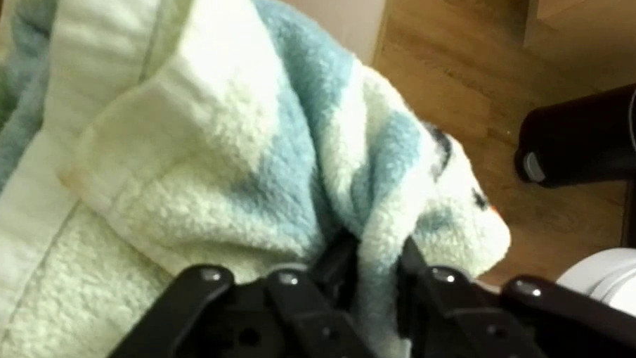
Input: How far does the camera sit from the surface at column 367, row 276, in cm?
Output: It's 14.4 centimetres away.
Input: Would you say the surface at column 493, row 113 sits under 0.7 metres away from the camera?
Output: No.
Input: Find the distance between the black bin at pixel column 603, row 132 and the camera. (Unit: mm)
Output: Its depth is about 1126 millimetres.
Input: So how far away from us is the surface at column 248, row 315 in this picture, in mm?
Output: It's roughly 118 millimetres from the lens.
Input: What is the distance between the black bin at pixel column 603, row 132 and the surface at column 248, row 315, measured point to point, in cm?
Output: My estimate is 118.1 centimetres.
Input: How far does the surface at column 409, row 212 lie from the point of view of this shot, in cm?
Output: It's 14.6 centimetres away.
